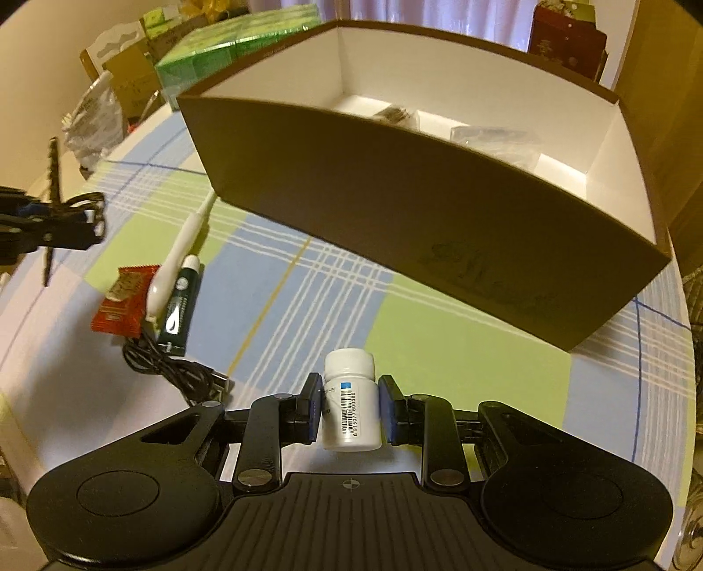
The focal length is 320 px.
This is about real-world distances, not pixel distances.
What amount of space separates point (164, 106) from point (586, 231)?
63.0cm

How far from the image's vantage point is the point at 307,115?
157mm

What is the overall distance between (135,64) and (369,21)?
3.337 ft

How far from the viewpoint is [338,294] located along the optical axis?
23.3cm

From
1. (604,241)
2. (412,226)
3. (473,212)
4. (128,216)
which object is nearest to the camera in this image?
(604,241)

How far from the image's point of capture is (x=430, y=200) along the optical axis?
166 mm

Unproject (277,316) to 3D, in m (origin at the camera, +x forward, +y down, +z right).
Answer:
(0.227, 0.008, -0.051)

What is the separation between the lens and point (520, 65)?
0.773ft

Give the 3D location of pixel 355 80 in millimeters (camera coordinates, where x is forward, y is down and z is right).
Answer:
(357, -292, 6)

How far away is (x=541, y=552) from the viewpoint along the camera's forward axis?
1.31 inches

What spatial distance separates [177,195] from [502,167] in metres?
0.317

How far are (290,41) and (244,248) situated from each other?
22.7cm

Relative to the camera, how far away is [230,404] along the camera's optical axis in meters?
0.196

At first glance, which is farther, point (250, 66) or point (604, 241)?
point (250, 66)

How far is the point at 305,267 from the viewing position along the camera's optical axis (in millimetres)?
247

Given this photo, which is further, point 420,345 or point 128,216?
point 128,216

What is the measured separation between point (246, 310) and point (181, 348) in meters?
0.057

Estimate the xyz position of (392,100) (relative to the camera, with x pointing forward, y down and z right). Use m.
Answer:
(0.359, -0.260, 0.054)

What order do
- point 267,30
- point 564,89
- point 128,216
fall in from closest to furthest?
1. point 564,89
2. point 128,216
3. point 267,30

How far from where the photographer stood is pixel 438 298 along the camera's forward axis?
22.7 centimetres

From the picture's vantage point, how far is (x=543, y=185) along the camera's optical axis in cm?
11.9

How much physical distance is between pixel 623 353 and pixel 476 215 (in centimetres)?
17.7
